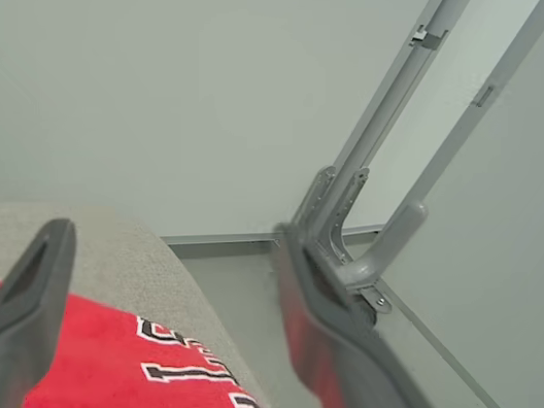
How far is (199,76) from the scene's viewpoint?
2.303 ft

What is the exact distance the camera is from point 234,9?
66.9 cm

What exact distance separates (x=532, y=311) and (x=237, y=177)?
479 mm

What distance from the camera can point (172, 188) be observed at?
2.609ft

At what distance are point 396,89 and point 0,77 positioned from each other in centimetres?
63.1

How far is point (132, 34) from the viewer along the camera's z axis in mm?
610

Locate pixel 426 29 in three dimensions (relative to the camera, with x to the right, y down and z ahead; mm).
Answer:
(239, -279, 865)

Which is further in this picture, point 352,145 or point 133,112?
point 352,145

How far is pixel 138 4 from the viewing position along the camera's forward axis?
592 mm

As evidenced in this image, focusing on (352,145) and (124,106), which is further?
(352,145)

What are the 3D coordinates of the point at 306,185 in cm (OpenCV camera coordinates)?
(6.0, -3.5, 97.9)

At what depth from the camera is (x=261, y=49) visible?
2.401 feet

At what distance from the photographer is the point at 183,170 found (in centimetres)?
78.8

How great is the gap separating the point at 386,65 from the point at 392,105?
6.9cm

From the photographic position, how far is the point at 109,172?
0.709m

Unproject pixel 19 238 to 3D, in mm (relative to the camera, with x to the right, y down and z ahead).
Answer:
(-190, 26, 356)

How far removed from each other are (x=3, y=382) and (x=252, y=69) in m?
0.712

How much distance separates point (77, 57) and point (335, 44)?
39.8 cm

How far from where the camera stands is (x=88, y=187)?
70.4 cm

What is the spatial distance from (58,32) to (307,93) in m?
0.408
